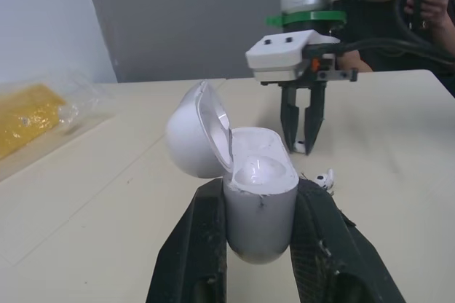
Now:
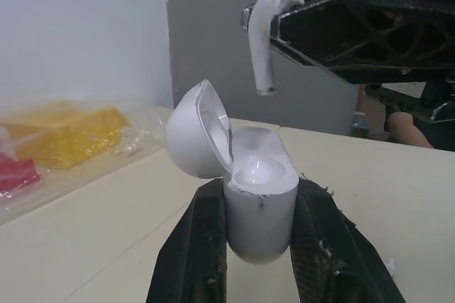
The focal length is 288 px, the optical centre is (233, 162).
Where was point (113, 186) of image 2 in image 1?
[52, 168]
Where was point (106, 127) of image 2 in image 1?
[36, 107]
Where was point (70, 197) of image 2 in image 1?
[3, 187]
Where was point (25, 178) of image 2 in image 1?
out of view
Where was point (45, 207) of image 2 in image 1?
out of view
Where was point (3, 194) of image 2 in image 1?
out of view
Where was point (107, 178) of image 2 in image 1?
[43, 160]
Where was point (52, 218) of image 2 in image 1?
out of view
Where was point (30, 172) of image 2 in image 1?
out of view
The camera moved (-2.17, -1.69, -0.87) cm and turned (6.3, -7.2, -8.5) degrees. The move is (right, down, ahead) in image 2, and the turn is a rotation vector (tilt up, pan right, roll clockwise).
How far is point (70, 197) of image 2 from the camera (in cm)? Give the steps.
Match in image 1: (3, 187)
Lens distortion: too large to triangulate
Estimated depth ≈ 38.9 cm
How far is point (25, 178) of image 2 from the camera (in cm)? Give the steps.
Match in image 1: out of view, so can't triangulate
Estimated depth ≈ 43.3 cm
